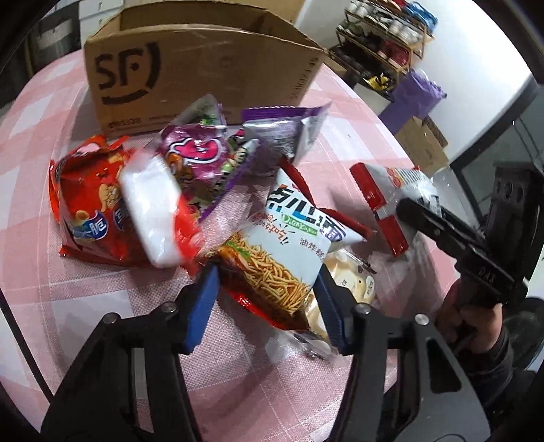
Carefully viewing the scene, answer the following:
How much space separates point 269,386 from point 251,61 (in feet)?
0.774

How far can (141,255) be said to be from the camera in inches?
4.03

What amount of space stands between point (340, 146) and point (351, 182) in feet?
0.181

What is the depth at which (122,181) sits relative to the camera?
0.271 feet

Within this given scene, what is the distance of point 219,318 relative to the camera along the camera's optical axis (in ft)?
0.393

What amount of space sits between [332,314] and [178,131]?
122mm

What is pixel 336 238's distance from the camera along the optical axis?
11.3cm

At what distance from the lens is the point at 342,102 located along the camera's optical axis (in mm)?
309

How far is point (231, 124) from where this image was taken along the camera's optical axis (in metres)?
0.196

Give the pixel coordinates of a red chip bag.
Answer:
[88, 204]

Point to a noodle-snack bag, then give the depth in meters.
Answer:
[282,245], 0.103 meters

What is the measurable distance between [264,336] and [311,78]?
214mm

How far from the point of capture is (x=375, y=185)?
0.522 ft

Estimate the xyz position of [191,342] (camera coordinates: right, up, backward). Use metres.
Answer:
(-0.028, -0.048, -0.064)

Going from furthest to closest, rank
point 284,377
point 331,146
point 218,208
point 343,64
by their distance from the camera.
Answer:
1. point 343,64
2. point 331,146
3. point 218,208
4. point 284,377

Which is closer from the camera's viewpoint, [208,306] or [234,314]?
[208,306]

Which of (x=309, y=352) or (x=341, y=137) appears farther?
(x=341, y=137)

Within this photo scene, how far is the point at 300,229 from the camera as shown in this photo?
10.7 centimetres

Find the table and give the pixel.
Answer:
[61, 112]

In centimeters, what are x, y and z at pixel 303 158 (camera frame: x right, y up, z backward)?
(3.7, 5.6, -20.7)

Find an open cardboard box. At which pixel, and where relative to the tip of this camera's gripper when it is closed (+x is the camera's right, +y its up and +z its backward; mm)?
[190, 78], offset (-58, 138, 2)
